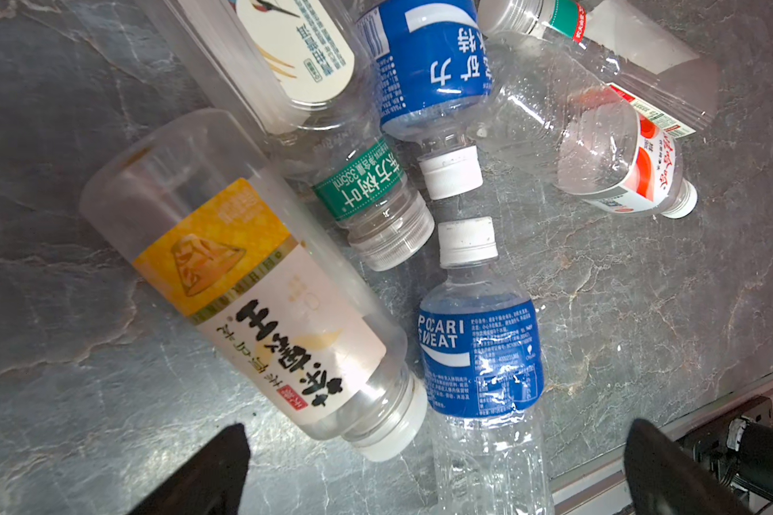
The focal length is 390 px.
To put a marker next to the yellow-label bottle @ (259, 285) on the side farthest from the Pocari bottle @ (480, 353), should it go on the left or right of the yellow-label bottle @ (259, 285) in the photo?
left
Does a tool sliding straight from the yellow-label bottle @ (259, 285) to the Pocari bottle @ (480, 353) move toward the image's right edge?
yes
